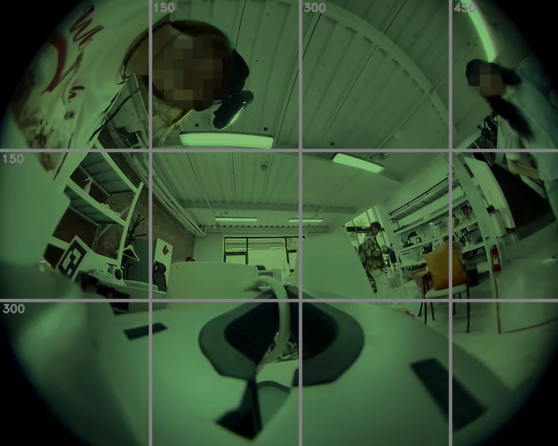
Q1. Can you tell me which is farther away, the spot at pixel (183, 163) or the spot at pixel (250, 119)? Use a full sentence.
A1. Ranking the spot at pixel (183, 163) and the spot at pixel (250, 119) by depth, the farther comes out as the spot at pixel (183, 163).

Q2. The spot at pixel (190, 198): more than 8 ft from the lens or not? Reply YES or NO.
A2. YES

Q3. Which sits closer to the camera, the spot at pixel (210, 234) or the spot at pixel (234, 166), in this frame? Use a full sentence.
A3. Depth-wise, of the spot at pixel (210, 234) and the spot at pixel (234, 166), the nearer is the spot at pixel (234, 166).

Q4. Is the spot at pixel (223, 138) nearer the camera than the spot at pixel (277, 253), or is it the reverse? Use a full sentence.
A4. Between the spot at pixel (277, 253) and the spot at pixel (223, 138), the nearer to the camera turns out to be the spot at pixel (223, 138).

